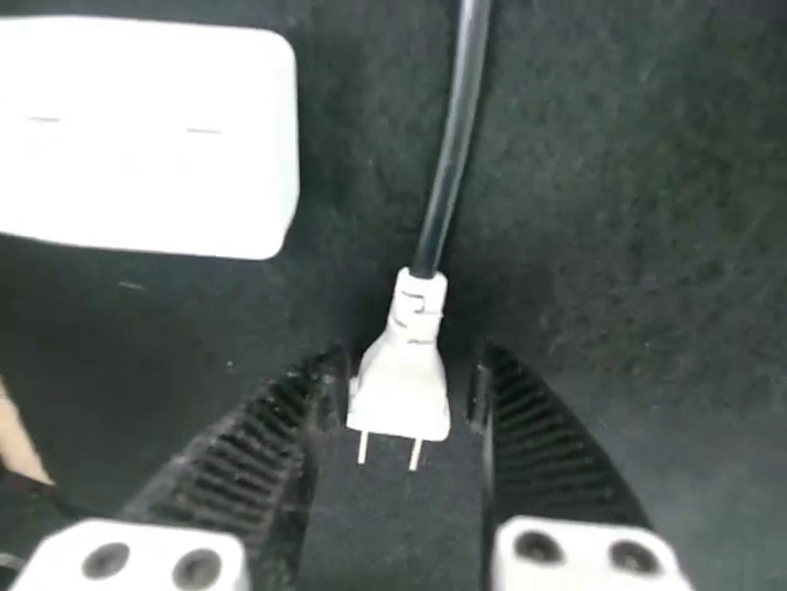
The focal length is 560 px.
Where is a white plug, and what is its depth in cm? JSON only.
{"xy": [397, 388], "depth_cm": 11.8}
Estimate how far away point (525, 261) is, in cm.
11.2
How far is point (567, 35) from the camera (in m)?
0.086
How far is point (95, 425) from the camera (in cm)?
14.3
